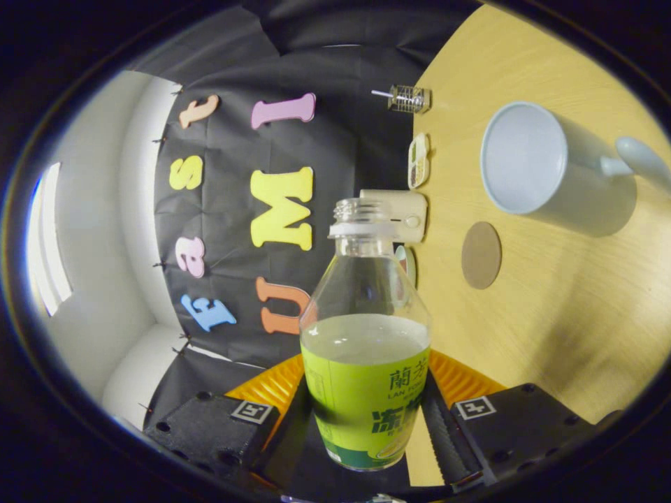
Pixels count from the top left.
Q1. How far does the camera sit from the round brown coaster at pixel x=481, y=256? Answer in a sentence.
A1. It's roughly 11.5 in from the lens.

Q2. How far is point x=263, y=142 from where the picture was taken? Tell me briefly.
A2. Around 31.5 in.

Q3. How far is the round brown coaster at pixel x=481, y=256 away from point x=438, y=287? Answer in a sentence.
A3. I get 6.8 in.

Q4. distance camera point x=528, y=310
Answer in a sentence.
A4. Its depth is about 6.9 in.

